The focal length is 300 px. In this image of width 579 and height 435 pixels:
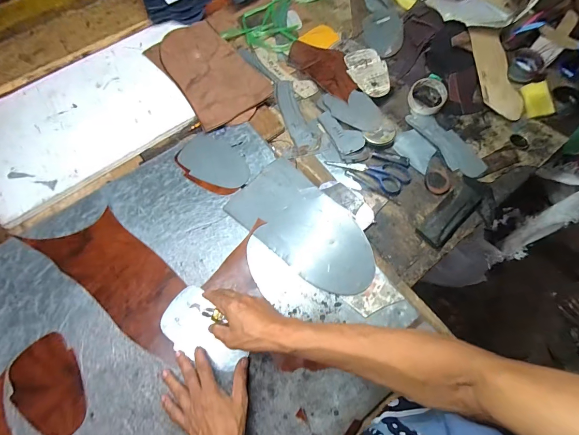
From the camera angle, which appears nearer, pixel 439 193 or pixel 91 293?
pixel 91 293

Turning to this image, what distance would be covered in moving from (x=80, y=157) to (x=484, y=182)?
2.885 ft

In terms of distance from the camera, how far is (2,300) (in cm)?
54.3

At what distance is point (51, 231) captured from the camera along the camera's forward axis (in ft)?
1.942

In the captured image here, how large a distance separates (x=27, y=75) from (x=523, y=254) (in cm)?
132.5

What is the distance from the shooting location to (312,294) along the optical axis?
0.527 meters

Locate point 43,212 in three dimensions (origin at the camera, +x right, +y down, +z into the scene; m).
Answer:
(-0.508, -0.011, 0.615)

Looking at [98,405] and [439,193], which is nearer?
[98,405]

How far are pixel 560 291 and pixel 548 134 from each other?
108.9 cm

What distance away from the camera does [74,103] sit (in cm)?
69.7

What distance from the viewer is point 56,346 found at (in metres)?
0.504

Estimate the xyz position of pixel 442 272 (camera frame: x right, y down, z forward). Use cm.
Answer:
(64.5, 23.1, 126.2)

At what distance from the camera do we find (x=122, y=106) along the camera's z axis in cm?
69.3

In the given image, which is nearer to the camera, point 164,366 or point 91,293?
point 164,366

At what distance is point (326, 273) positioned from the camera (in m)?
0.542

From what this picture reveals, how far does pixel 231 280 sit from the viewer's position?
544 millimetres

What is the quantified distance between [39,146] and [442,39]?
97.6 centimetres

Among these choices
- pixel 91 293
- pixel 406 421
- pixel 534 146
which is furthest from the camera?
pixel 534 146

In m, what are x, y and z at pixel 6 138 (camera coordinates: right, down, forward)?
(-0.628, -0.175, 0.664)

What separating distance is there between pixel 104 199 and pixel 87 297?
199 millimetres

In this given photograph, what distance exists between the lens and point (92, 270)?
55.2cm

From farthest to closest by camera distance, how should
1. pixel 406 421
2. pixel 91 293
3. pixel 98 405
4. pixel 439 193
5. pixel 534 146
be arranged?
pixel 534 146 > pixel 439 193 > pixel 91 293 > pixel 98 405 > pixel 406 421

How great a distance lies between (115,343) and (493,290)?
160.4 centimetres
